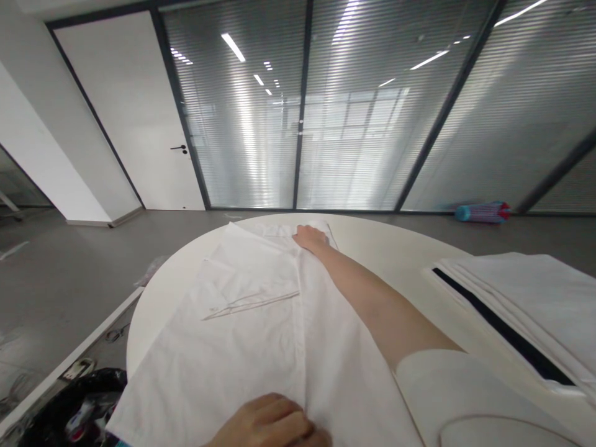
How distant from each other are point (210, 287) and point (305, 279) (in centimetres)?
21.1

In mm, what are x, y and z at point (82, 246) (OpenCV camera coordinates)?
(-2205, 321, 1568)

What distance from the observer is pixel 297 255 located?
0.52 m

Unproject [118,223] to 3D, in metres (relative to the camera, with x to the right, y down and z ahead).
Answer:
(-2.178, -0.004, 1.964)

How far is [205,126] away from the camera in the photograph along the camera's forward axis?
7.020 feet

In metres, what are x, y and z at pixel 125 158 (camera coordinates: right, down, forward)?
(-1.951, -1.000, 1.857)

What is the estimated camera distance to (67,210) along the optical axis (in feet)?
6.09

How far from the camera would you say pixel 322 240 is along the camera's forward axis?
0.56 meters

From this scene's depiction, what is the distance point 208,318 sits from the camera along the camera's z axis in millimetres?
342

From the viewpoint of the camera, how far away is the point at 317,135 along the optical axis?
6035 mm

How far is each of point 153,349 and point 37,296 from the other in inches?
67.66

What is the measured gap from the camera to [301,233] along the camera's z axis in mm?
579

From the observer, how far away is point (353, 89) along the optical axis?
6132mm

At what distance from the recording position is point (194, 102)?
5.398ft
